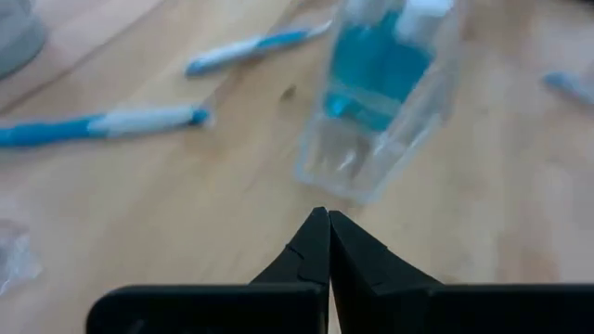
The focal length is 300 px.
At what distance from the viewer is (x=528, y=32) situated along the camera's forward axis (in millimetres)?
375

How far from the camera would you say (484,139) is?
0.248m

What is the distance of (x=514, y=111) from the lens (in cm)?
27.7

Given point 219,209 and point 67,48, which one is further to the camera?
point 67,48

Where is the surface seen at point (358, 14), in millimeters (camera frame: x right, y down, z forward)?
(34, -89, 171)

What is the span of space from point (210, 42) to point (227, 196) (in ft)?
0.480

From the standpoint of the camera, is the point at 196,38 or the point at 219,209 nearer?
the point at 219,209

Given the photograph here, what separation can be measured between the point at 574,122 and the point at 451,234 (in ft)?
0.683

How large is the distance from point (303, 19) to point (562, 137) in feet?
0.865

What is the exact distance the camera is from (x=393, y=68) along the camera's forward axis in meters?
0.184

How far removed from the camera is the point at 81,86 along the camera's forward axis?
201mm

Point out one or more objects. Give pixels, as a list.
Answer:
- clear holder [380,102]

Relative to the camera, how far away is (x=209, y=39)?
0.828 feet

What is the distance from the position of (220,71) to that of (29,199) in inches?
5.67

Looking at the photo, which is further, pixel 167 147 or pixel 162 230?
pixel 167 147

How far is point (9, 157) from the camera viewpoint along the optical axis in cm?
16.5

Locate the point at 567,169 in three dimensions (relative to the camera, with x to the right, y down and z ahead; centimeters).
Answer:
(22.2, 0.0, 24.7)

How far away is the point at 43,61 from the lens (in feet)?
0.677
